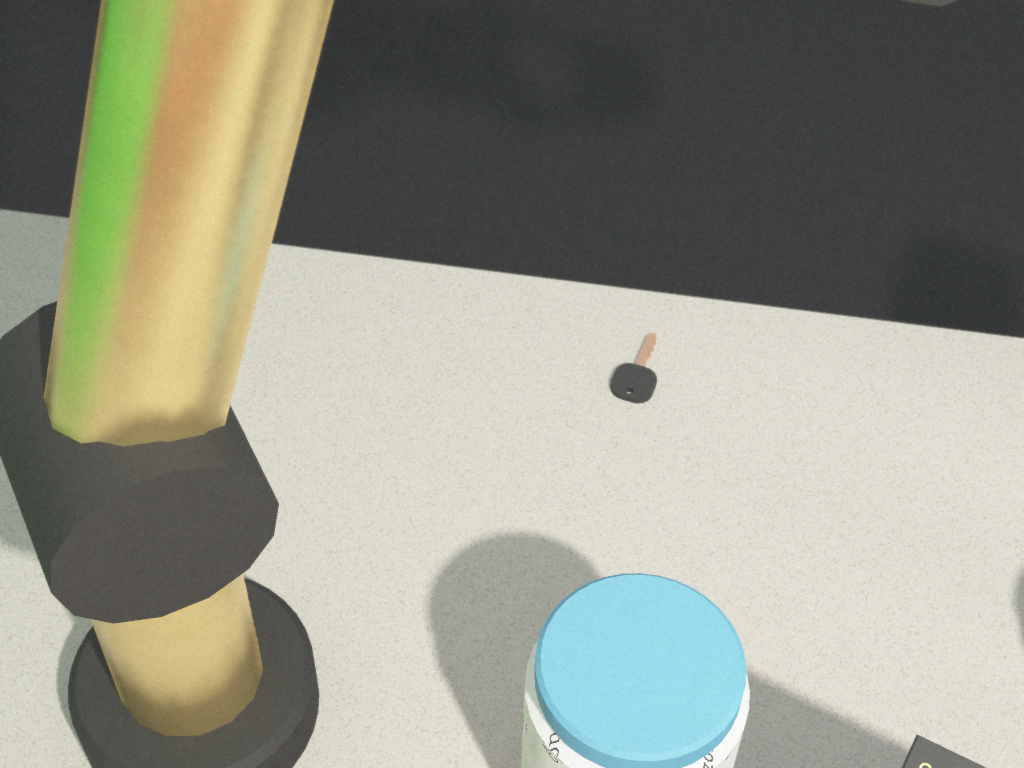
Input: what is distance of the key at 636,377 to the camera
Give it in inches.
Output: Approx. 33.3 inches
Input: what is distance of the spot at 19,606 to the camera
Give it in inches.
Output: Approx. 29.8 inches
Input: what is distance of the jar at 635,680 to the camera
Give it in inches.
Output: Approx. 23.3 inches
Input: what is distance of the spot at 259,587 to the camera
Give it in inches.
Output: Approx. 28.6 inches
Input: what is distance of the spot at 210,720 to the camera
Give it in inches.
Output: Approx. 26.5 inches
Input: what is distance of the spot at 562,675 to the camera
Give it in inches.
Output: Approx. 23.3 inches
